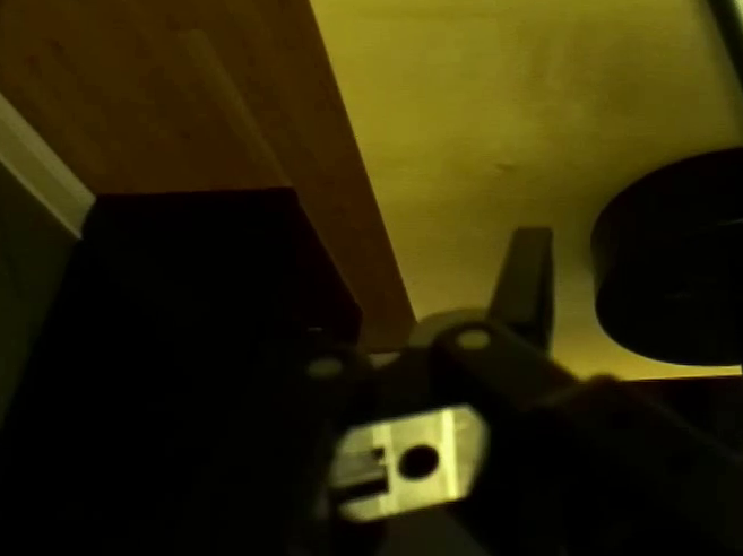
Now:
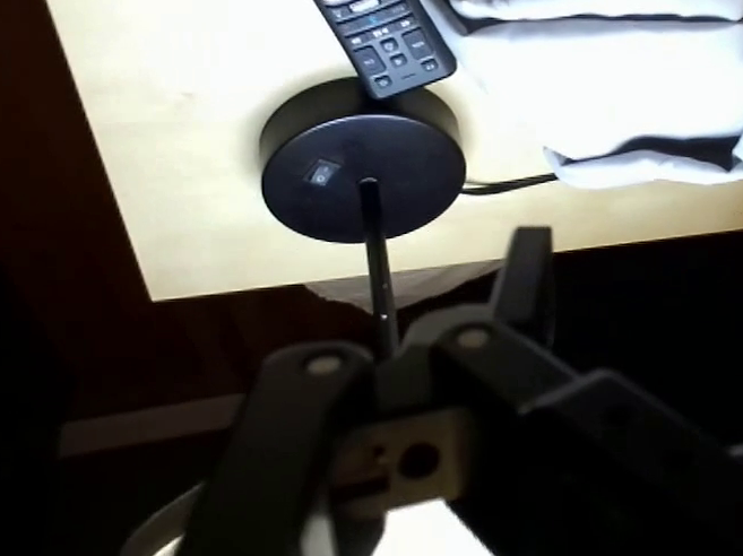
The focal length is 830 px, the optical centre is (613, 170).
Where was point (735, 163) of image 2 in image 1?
out of view
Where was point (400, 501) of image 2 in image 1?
on the gripper
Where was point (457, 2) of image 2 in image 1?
out of view
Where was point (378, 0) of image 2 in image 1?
out of view
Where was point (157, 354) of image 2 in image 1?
hidden
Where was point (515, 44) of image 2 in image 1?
out of view
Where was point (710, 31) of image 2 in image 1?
out of view
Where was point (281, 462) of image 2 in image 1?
on the gripper
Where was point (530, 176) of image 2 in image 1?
out of view
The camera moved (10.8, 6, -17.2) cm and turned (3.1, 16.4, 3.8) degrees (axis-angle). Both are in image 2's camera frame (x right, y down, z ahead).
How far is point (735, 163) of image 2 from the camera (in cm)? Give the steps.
In image 1: out of view, so can't triangulate
Depth by eye ≈ 48.4 cm
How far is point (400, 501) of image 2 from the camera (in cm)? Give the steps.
In image 1: it moves with the camera, so can't triangulate
Depth by eye ≈ 11.4 cm
